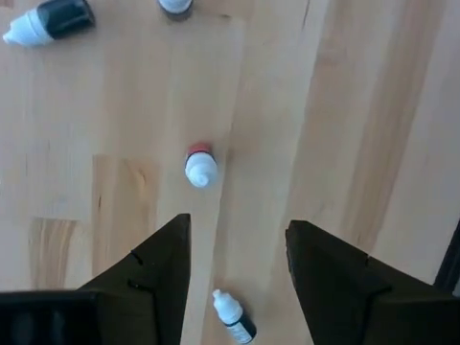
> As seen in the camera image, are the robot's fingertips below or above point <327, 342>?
Above
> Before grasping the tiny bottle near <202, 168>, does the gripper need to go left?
Yep
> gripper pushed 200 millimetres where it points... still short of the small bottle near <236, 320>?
Nope
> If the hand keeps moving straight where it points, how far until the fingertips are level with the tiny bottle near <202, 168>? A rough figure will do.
~63 millimetres
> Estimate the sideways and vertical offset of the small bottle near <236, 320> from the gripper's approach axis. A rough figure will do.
6 millimetres right and 123 millimetres down
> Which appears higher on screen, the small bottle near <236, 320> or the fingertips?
The fingertips
